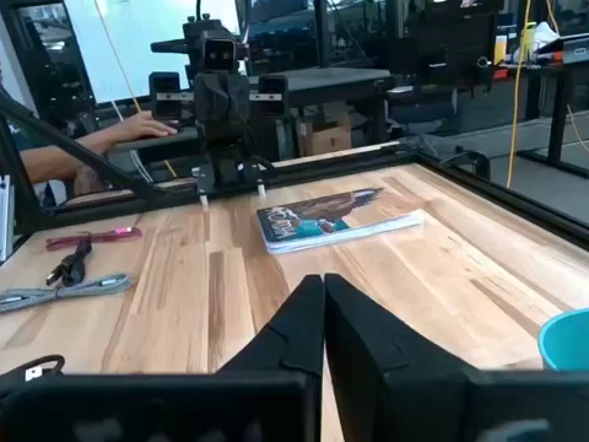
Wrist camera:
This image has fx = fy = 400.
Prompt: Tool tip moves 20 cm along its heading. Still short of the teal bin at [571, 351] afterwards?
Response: no

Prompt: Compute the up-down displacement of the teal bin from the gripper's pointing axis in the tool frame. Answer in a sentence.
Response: That's 10.4 cm down, gripper frame.

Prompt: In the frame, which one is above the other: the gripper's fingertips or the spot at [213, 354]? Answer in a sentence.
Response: In the frame, the gripper's fingertips are above the spot at [213, 354].

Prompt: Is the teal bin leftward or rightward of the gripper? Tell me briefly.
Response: The teal bin? right.

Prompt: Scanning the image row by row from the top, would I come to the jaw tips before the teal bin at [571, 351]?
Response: Yes.

